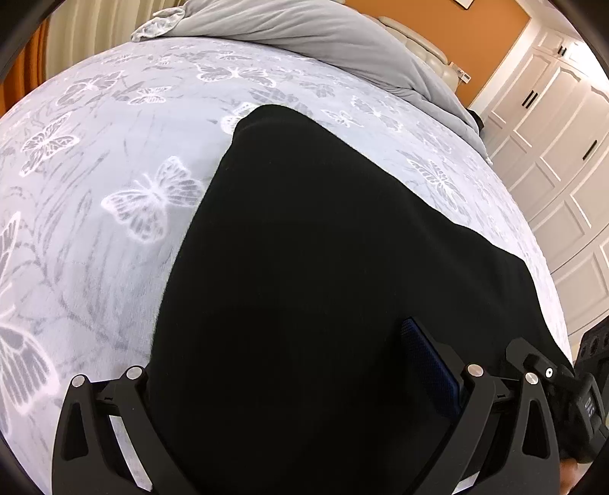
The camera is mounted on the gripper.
Prompt: Tell me: pixel (437, 110) or pixel (201, 395), which is nearer the camera?
Response: pixel (201, 395)

Prompt: I need to know: is pixel (314, 79) over 0.95 m from the camera?
Response: no

Prompt: I'd like to know how much farther pixel (193, 184) is than pixel (359, 253) from where the camera is. Report lengths in metres. Round it.
Response: 0.03 m

Prompt: camera to pixel (412, 410) distance pls
Report lengths in metres. Round it.
Response: 0.09 m

Prompt: What distance separates pixel (157, 265) from the camera, in metres? Round it.
Response: 0.11 m

